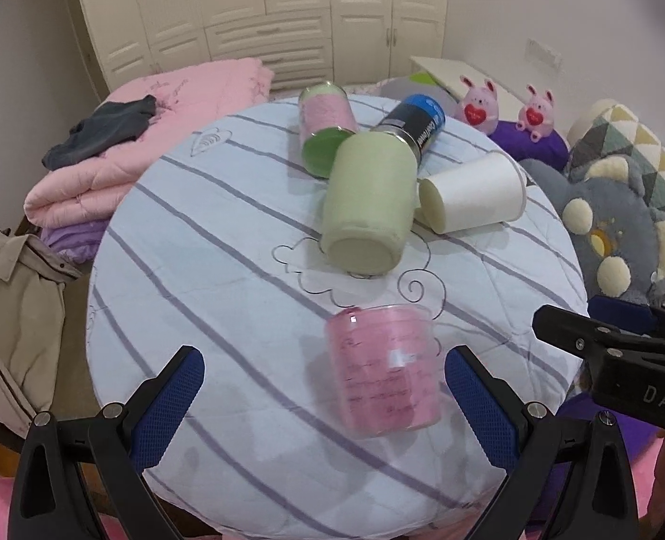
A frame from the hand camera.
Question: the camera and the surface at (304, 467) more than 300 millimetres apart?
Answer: Nope

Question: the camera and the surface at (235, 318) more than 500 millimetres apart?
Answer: Nope

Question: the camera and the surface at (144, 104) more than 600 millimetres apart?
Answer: Yep

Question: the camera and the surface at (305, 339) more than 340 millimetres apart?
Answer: Nope

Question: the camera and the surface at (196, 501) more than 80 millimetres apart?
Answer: Yep

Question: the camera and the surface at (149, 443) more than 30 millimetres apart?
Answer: Yep

